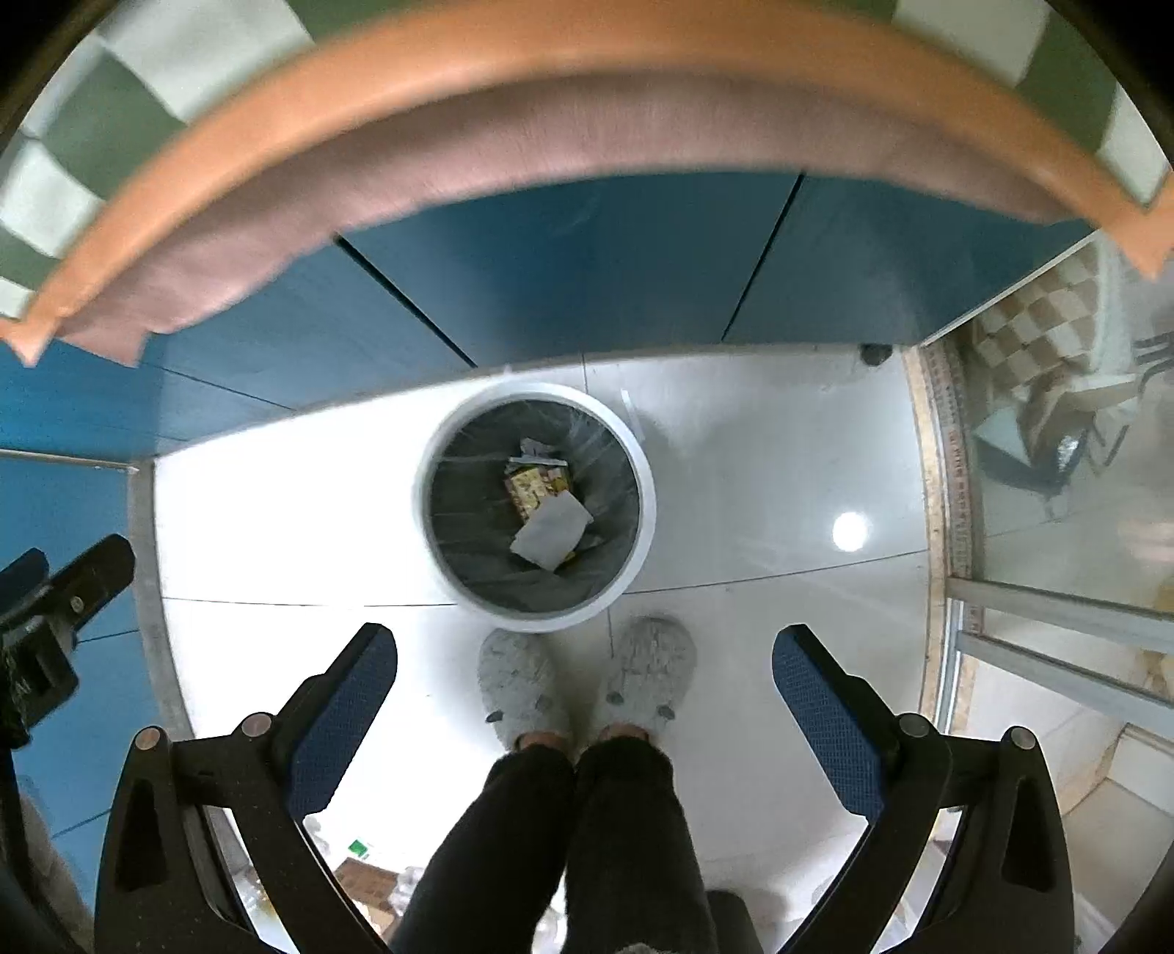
- true width of the round white bin at (467, 514) (metres): 0.243
- the round white bin at (467, 514) distance from lens (metres): 0.531
